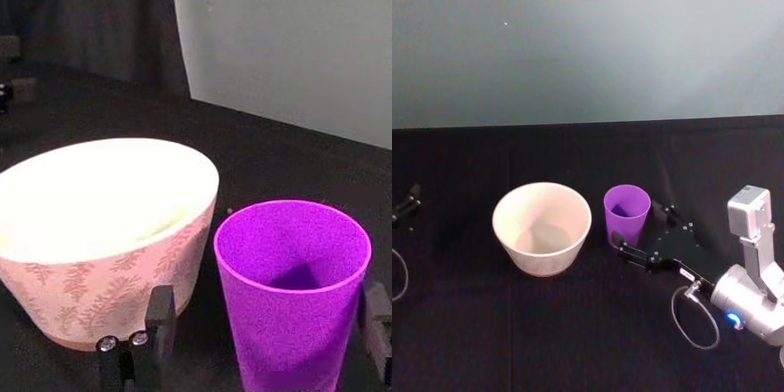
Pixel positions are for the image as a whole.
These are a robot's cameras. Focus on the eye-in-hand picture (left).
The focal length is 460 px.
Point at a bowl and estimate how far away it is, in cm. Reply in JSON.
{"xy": [86, 234], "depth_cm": 30.9}
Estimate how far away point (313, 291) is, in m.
0.163
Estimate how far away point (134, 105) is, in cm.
61.1
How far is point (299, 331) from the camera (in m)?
0.172
